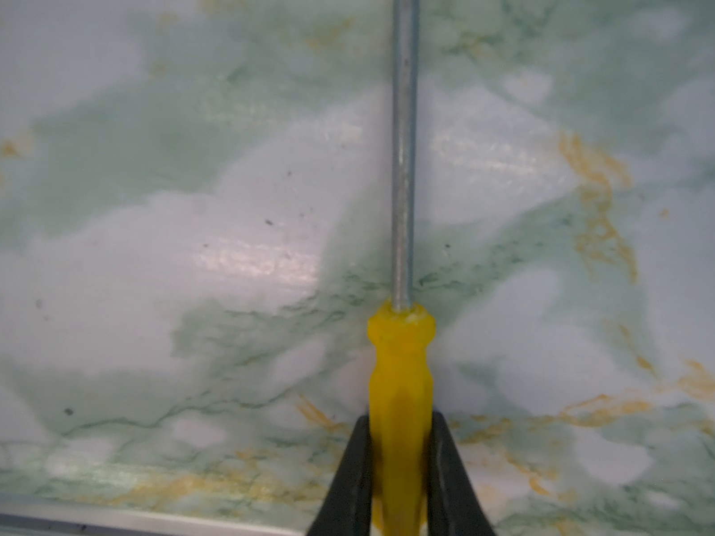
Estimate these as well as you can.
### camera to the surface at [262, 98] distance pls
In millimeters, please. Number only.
69

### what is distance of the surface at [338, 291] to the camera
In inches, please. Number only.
3.2

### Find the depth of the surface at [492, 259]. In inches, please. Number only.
2.9

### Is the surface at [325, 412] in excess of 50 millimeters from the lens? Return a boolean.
True

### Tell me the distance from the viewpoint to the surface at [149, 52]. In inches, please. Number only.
2.7

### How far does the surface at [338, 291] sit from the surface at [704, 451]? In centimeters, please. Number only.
12.5

